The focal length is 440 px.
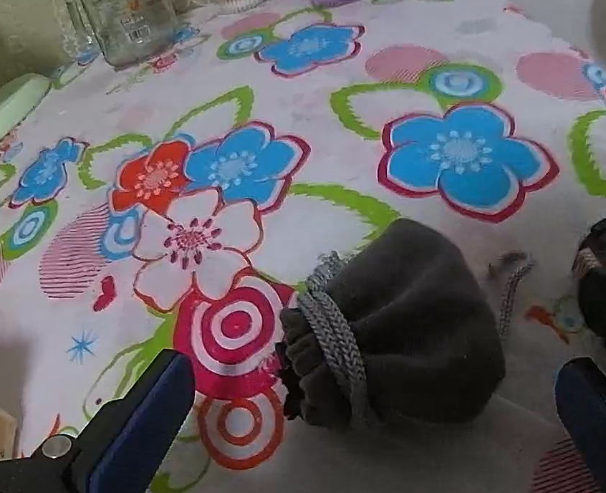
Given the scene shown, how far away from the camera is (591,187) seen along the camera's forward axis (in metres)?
0.157

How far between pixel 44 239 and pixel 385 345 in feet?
0.722

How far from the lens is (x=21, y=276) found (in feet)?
0.711

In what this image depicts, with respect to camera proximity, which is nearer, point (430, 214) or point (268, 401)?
point (268, 401)

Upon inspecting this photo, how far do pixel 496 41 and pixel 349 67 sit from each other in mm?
104

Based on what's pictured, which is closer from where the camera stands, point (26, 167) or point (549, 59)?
point (549, 59)

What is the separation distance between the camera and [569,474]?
0.095 meters

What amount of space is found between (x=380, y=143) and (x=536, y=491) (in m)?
0.165

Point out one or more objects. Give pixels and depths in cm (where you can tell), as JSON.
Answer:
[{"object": "flowered tablecloth", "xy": [296, 84], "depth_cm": 26.9}, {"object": "glass jar", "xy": [121, 3]}, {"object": "grey drawstring pouch", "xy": [405, 337], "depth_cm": 10.1}]

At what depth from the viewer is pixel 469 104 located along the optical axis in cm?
21.3

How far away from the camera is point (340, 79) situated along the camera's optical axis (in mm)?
259

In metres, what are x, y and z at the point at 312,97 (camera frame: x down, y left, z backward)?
(-0.088, -0.004, -0.252)

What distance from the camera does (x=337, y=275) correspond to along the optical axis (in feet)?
0.388

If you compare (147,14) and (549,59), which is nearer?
(549,59)

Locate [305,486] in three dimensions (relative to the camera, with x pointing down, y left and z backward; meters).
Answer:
(0.070, 0.002, -0.116)

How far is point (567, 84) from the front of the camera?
0.208m

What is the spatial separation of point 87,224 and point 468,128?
0.210 metres

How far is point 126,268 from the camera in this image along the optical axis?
0.196m
